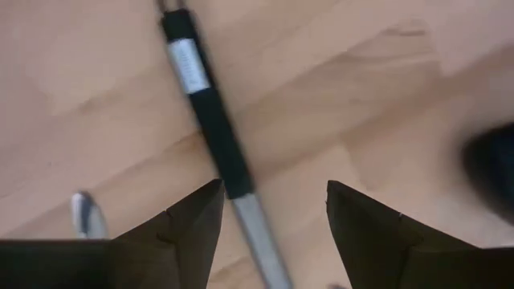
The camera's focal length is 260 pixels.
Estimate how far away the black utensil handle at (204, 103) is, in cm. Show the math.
Physical span ≈ 1.6 cm
Edge pixels: (193, 108), (220, 97)
Apparent span = √((220 − 193)² + (108 − 97)²) = 29 px
Depth = focal length × physical span / apparent span = 260 × 1.6 / 29 = 14.3 cm
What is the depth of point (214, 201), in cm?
8.6
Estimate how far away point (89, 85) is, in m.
0.150
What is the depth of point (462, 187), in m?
0.185
